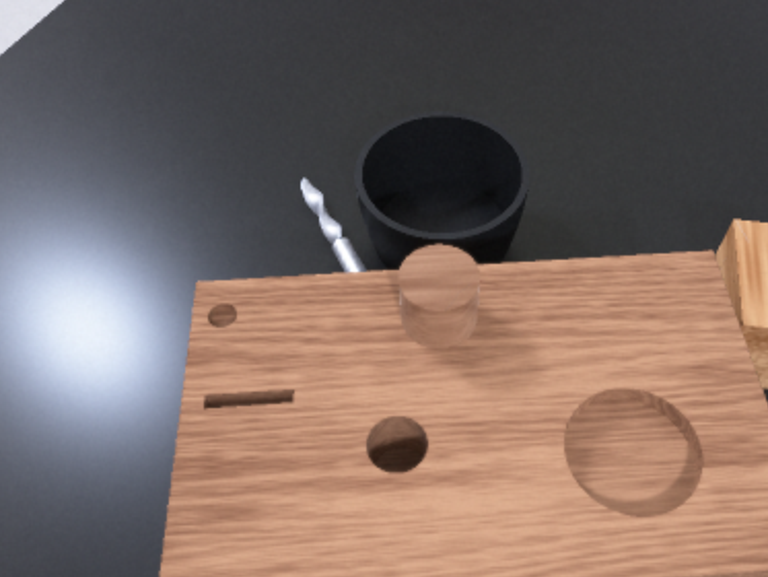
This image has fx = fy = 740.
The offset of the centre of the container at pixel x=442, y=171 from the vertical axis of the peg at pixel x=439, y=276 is 98 mm.
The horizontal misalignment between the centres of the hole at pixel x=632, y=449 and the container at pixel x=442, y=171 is 159 mm.
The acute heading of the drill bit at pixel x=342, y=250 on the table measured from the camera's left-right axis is 65°.
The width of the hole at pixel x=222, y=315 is 10 mm.
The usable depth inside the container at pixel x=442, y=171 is 40 mm.
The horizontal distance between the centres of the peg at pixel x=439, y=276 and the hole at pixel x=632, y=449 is 79 mm.
